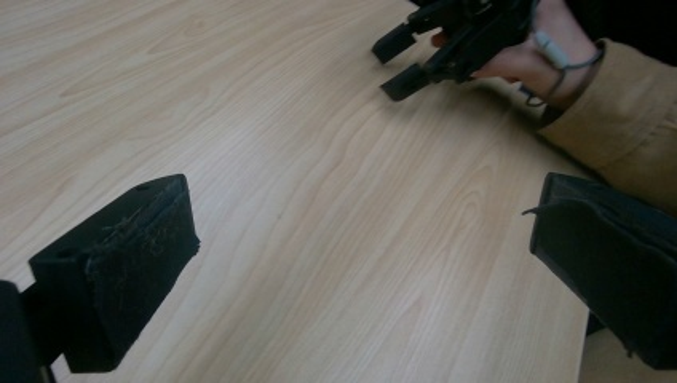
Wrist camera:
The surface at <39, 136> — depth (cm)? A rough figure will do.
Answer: 23 centimeters
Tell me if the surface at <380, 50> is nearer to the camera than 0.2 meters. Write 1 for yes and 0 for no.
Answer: 0
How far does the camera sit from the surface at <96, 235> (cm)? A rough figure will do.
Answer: 6 centimeters
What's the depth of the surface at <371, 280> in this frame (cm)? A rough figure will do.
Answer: 24 centimeters
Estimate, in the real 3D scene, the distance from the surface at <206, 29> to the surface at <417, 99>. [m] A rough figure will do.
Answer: 0.22 meters
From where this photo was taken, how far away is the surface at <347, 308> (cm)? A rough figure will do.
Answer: 22 centimeters
